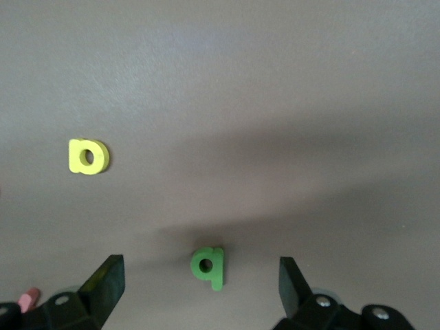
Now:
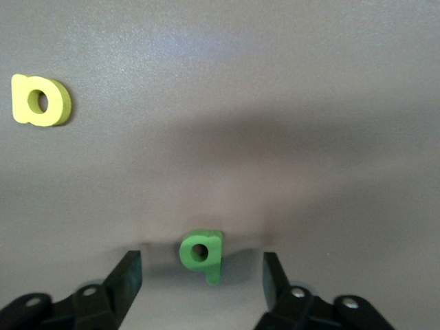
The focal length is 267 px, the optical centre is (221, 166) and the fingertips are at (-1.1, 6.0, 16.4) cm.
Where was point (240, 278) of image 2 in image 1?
[241, 282]
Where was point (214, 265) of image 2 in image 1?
[217, 274]
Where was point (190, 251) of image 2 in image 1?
[199, 265]
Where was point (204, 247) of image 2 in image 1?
[209, 261]
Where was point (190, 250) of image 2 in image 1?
[198, 264]
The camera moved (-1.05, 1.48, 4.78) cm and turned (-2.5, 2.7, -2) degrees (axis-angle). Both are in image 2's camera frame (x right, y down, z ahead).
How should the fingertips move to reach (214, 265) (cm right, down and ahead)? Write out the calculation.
Same point in image 1: (217, 274)
Lens distortion: small
Corrected for the turn = (217, 274) rotated by (2.5, -2.7, 2) degrees = (201, 260)
Disparity in x = 201 - 214 = -13 px
Pixels from centre = 201 - 221 = -20 px
Depth = (focal length * move right - pixels from centre * move ahead) / disparity = (267 * (-1.05) - (-20) * 4.78) / (-13) = (-280.35 - (-95.6)) / (-13) = -184.75 / (-13) = 14.2 cm
Right of the camera = (x - centre x) * depth / focal length = (214 - 221) * 14.2 / 267 = -0.4 cm
Down from the camera = (y - centre y) * depth / focal length = (265 - 166) * 14.2 / 267 = 5.3 cm
Offset = (right, down, depth) - fingertips = (-0.4, 5.3, 14.2) - (-1.1, 6.0, 16.4) = (0.7, -0.7, -2.2) cm
Between the fingers? yes
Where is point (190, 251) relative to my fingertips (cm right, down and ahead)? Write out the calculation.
Same point in image 1: (199, 265)
Lens distortion: small
Corrected for the turn = (199, 265) rotated by (2.5, -2.7, 2) degrees = (183, 251)
Disparity in x = 183 - 190 = -7 px, too small to triangulate
Depth by eye: about 15.2 cm
Right of the camera = (x - centre x) * depth / focal length = (190 - 221) * 15.2 / 267 = -1.8 cm
Down from the camera = (y - centre y) * depth / focal length = (251 - 166) * 15.2 / 267 = 4.8 cm
Offset = (right, down, depth) - fingertips = (-1.8, 4.8, 15.2) - (-1.1, 6.0, 16.4) = (-0.7, -1.2, -1.2) cm
Between the fingers? maybe
